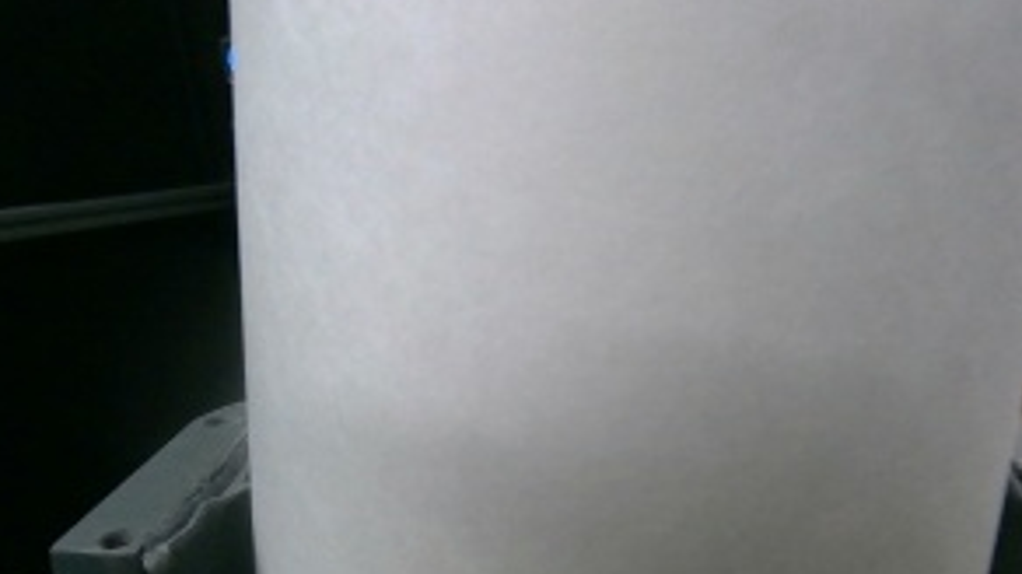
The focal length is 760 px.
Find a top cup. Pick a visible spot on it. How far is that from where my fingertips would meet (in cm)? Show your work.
Where the fingertips would meet: pixel (590, 439), depth ≈ 11.2 cm
Top cup: pixel (649, 411), depth ≈ 4.9 cm
Forward = object depth - fingertip depth = 4.9 - 11.2 = -6.3 cm
Right of the fingertips ≈ -0.1 cm
Down from the fingertips ≈ -0.5 cm
Straight-line distance = √(forward² + right² + down²) = √((-6.3)² + (-0.1)² + (-0.5)²) = 6.3 cm
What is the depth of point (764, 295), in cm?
4.7
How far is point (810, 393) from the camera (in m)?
0.049
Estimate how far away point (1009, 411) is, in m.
0.059
